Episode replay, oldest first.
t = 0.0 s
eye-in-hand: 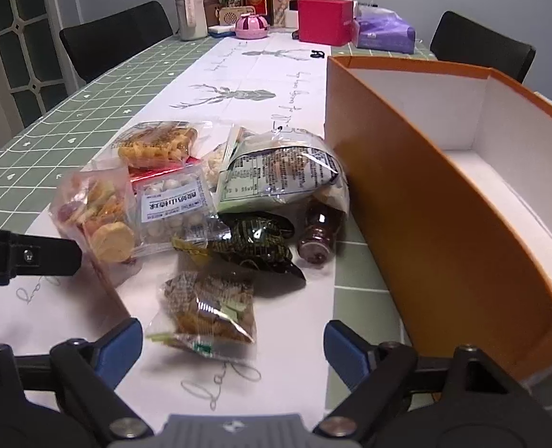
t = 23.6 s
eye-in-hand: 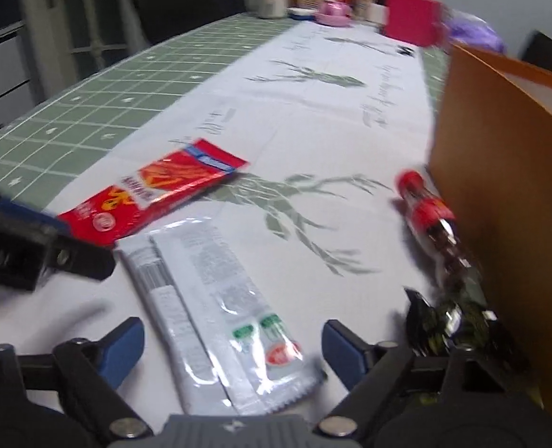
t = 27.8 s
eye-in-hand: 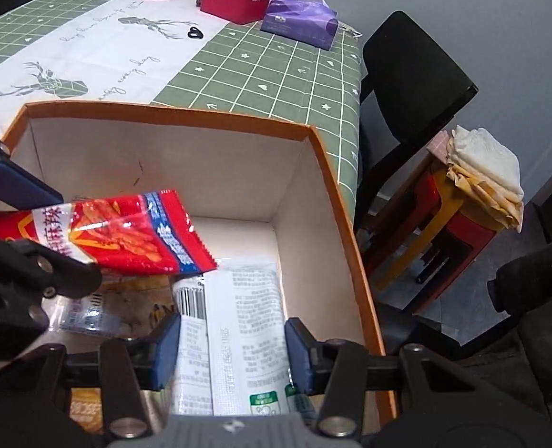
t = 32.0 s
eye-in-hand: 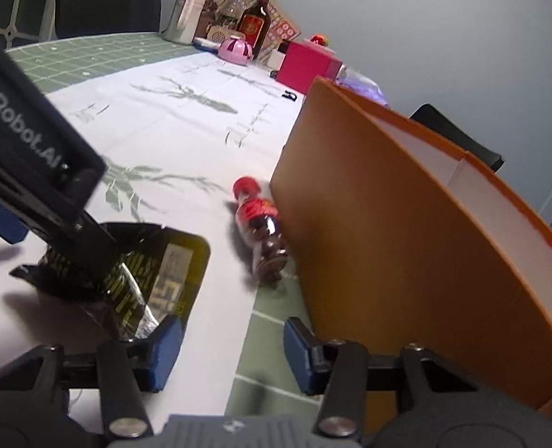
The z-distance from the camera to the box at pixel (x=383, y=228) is 6.9 in.
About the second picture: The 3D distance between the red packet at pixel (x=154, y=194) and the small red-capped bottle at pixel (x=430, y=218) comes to 7.1 in.
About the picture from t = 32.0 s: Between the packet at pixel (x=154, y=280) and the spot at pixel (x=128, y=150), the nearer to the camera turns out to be the packet at pixel (x=154, y=280).
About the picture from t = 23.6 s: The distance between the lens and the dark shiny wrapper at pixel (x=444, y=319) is 5.8 in.
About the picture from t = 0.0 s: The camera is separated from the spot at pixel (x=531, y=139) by 11.8 in.
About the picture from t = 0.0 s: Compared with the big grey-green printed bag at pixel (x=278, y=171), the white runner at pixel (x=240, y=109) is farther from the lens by 8.9 in.
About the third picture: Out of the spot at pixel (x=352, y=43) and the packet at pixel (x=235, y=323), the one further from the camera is the spot at pixel (x=352, y=43).
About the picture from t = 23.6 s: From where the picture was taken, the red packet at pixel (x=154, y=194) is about 9.3 in away.
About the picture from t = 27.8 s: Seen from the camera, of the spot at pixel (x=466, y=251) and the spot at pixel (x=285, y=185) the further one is the spot at pixel (x=466, y=251).
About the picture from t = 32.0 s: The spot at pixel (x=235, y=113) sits 19.7 in from the camera.
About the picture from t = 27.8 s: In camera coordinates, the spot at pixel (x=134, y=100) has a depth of 16.0 in.
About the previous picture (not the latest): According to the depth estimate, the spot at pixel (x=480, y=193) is 30.3 in from the camera.
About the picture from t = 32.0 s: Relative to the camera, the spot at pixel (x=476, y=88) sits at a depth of 41.0 in.
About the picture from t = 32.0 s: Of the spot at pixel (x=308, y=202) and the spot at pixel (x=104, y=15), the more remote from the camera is the spot at pixel (x=104, y=15).
